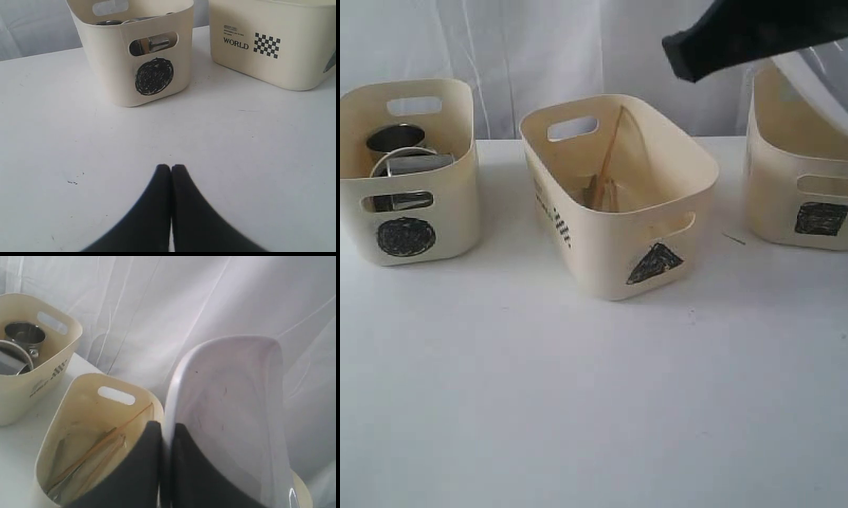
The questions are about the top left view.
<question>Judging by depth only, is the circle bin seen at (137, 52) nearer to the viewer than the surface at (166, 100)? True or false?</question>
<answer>true</answer>
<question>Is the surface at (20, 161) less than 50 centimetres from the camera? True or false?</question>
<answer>true</answer>
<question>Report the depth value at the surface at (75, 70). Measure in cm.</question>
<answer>It's roughly 58.1 centimetres from the lens.</answer>
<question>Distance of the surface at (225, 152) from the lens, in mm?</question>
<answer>Its depth is about 335 millimetres.</answer>
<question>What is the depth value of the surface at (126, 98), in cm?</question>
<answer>41.5 centimetres from the camera.</answer>
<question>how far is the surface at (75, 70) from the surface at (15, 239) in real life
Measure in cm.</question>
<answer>About 39.5 centimetres apart.</answer>
